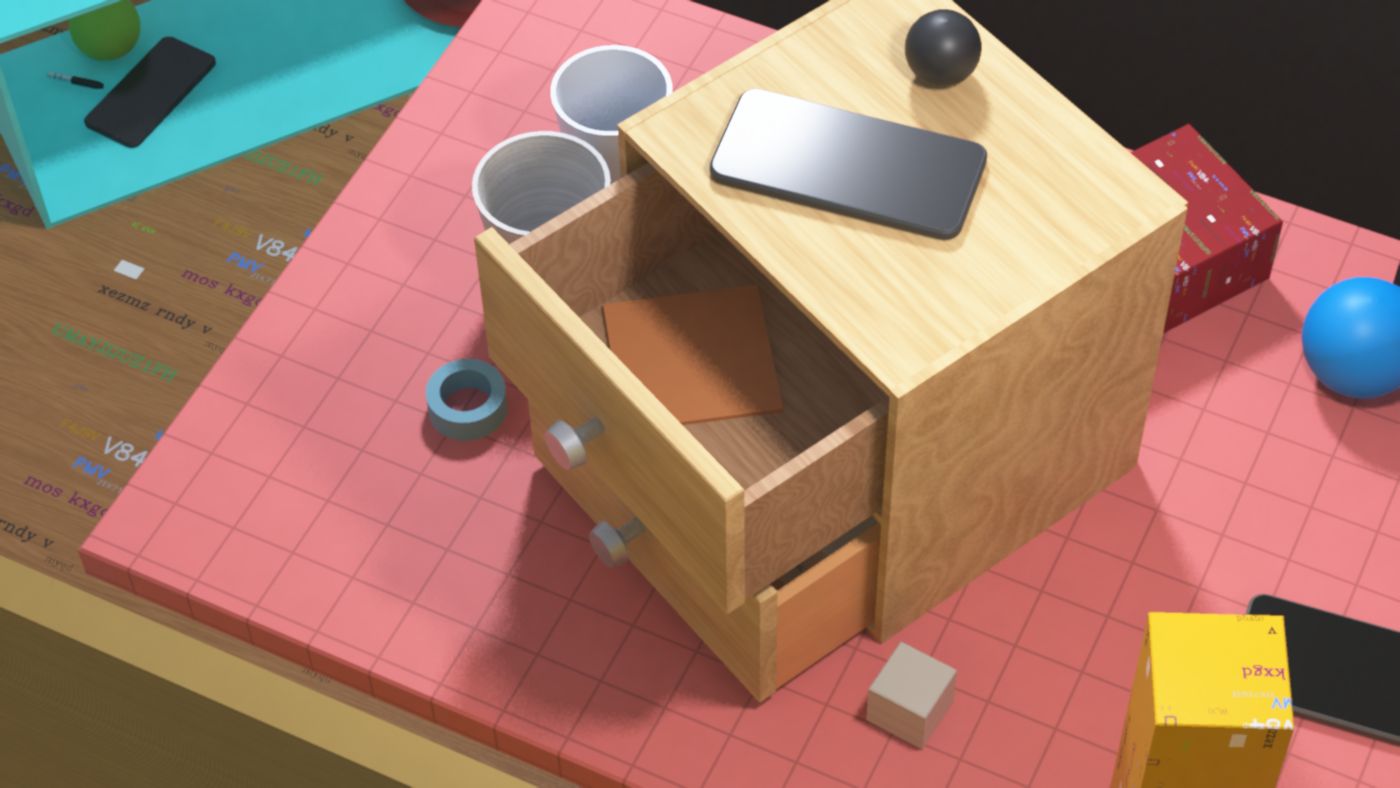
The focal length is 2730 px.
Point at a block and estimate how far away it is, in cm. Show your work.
Pixel: (911, 695)
Endpoints: (891, 732), (930, 657)
Apparent size = sqrt((930 - 891)^2 + (732 - 657)^2) = 85 px
Physical size ≈ 4.8 cm
Distance = focal length * physical size / apparent size = 2730 * 4.8 / 85 = 154.2 cm
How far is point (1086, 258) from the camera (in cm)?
144.6
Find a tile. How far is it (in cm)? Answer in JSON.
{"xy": [699, 352], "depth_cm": 155.4}
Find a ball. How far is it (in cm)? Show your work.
Pixel: (943, 47)
Endpoints: (905, 48), (981, 48)
Apparent size = 981 - 905 = 76 px
Physical size ≈ 4.2 cm
Distance = focal length * physical size / apparent size = 2730 * 4.2 / 76 = 150.9 cm
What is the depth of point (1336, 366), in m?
1.65
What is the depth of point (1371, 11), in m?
1.93
